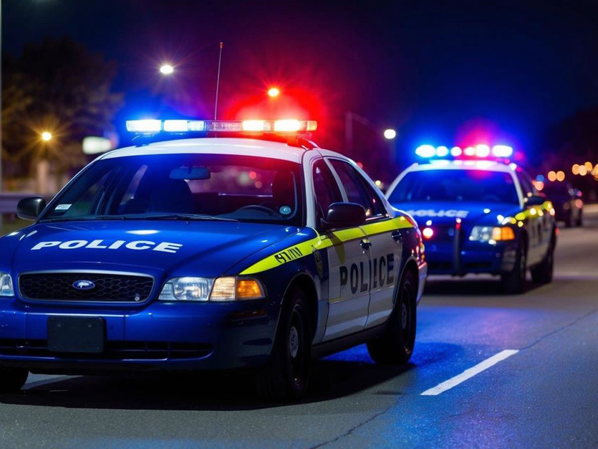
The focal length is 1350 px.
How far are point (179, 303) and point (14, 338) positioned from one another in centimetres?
95

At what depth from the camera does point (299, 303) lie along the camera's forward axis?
811cm

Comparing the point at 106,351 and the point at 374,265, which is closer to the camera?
the point at 106,351

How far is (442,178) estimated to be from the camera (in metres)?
18.1

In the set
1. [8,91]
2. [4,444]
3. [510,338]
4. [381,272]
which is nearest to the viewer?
[4,444]

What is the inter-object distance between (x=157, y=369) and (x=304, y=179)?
1.96 m

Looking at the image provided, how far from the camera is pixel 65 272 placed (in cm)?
744

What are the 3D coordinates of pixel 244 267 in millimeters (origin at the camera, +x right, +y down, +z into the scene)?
(-304, 242, 7561)

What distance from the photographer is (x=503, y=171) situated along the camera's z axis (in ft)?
59.5

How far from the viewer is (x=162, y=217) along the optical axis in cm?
858

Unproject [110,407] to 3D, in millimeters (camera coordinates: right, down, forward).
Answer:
(-1096, 1065, 7860)

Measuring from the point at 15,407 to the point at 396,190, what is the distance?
1085 centimetres

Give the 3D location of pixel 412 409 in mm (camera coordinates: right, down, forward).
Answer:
(670, 1096, 8044)

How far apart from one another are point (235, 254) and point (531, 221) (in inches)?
431

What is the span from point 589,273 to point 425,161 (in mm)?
4361

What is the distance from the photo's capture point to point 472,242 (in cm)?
1683

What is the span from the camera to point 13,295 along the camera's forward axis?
297 inches

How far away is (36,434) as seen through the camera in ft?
22.8

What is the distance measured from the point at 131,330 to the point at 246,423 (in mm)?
809

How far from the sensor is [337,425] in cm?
741

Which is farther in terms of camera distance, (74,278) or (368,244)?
(368,244)

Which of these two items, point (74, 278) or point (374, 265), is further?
point (374, 265)

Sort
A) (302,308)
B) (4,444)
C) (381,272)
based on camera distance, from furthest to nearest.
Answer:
(381,272)
(302,308)
(4,444)
